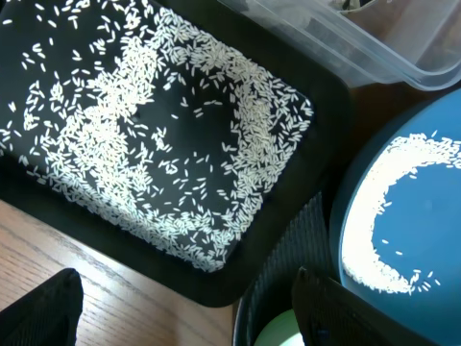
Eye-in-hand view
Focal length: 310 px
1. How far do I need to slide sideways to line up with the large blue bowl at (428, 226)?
Looks like 204 mm right.
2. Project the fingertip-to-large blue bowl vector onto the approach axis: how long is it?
Approx. 146 mm.
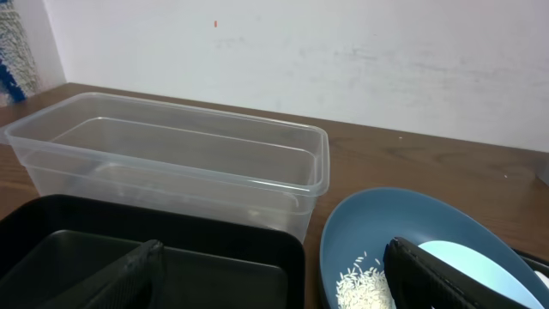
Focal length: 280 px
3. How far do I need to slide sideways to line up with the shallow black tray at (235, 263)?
Looks like 42 mm left.
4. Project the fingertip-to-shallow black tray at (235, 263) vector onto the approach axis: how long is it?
Approx. 134 mm.
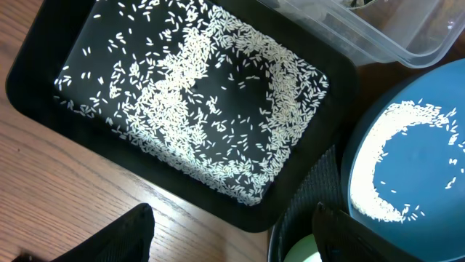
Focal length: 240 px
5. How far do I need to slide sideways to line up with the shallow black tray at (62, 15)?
Looks like 157 mm left.
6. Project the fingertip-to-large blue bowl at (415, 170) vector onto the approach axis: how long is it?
Approx. 146 mm.
